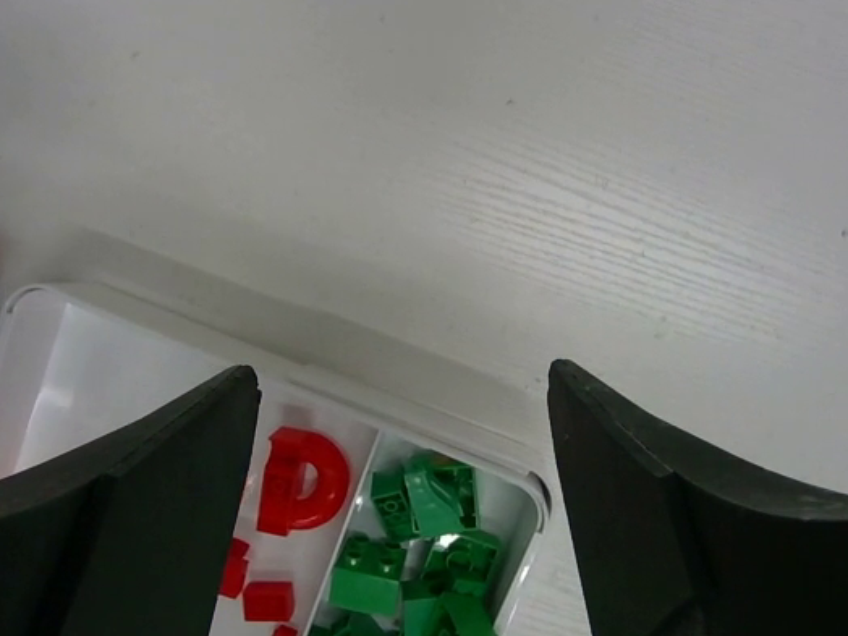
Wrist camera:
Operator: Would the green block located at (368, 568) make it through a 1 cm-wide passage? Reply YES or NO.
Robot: NO.
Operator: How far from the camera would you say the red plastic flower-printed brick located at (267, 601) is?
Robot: 32 cm from the camera.
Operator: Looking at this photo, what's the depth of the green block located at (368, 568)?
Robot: 30 cm, roughly.
